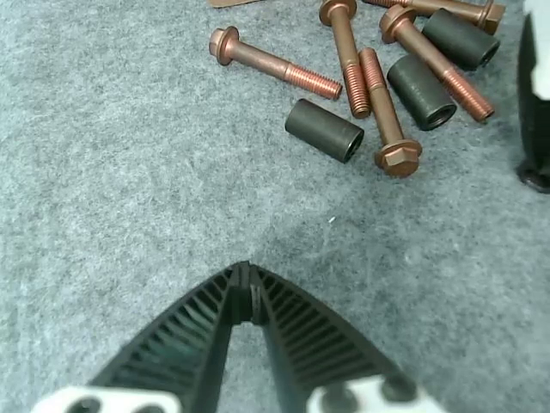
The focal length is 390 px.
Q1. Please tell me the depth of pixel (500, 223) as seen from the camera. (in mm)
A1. approximately 169 mm

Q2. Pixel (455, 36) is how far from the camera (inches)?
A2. approximately 8 in

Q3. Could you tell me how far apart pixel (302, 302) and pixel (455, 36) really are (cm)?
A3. approximately 16 cm

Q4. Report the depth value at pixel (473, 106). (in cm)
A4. approximately 19 cm

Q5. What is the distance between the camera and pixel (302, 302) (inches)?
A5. approximately 4 in

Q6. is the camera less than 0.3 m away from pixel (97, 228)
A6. yes

